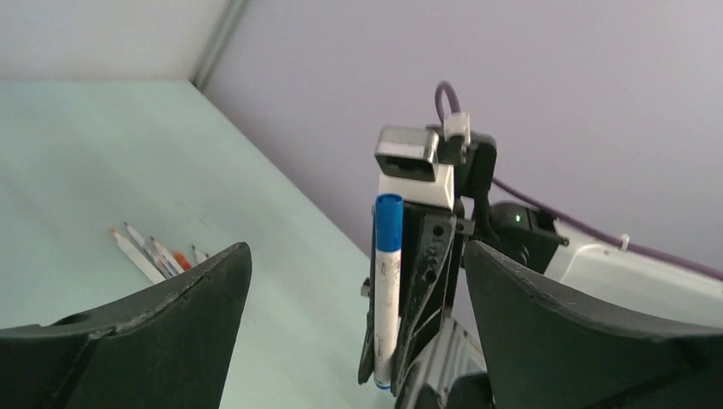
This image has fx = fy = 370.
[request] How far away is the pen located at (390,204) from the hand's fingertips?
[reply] approx. 5.7 centimeters
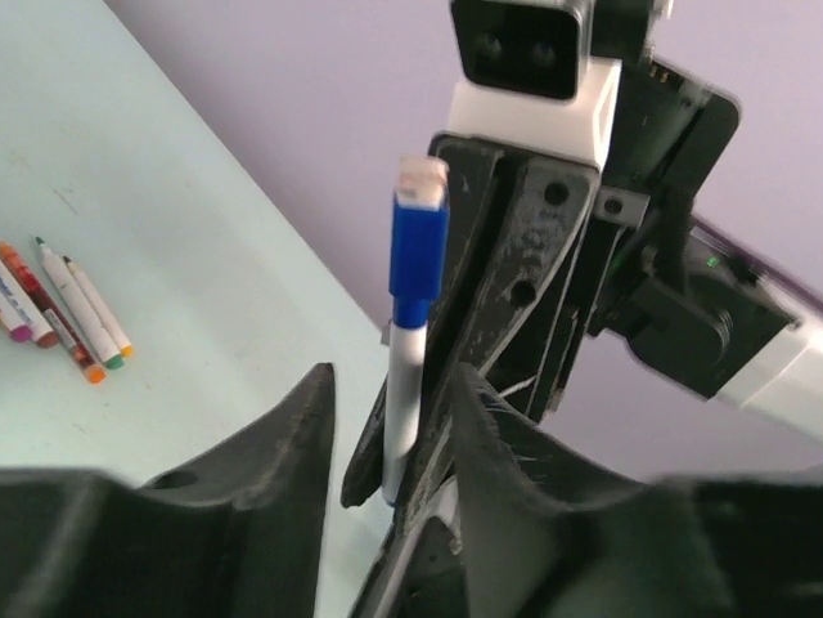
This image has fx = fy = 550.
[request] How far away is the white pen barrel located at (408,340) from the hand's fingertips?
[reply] approx. 1.7 centimeters
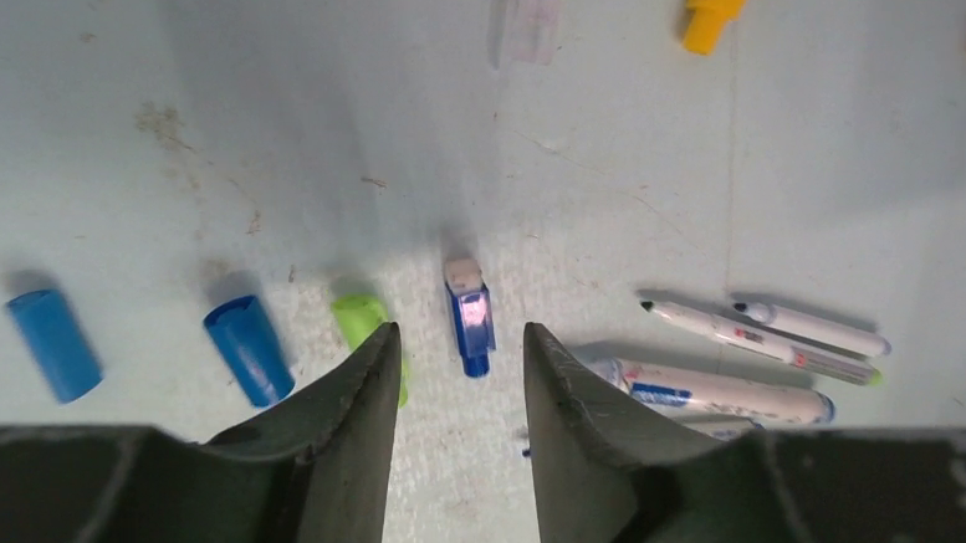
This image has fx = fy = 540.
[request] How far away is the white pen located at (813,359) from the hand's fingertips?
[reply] approx. 16.3 centimeters
